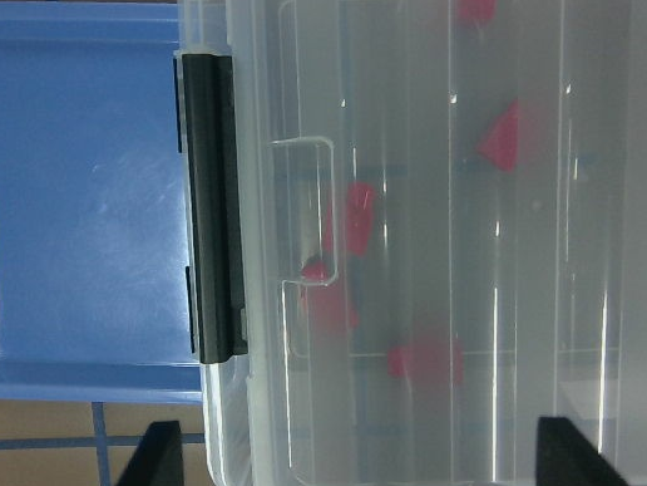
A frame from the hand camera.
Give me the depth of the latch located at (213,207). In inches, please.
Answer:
The latch located at (213,207) sits about 13 in away.
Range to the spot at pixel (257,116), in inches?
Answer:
13 in or so.
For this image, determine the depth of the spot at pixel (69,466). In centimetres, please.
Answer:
Its depth is about 54 cm.
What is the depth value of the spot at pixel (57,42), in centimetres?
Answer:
That's 48 cm.
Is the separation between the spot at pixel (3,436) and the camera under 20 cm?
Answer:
no
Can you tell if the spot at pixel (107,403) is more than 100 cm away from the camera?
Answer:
no
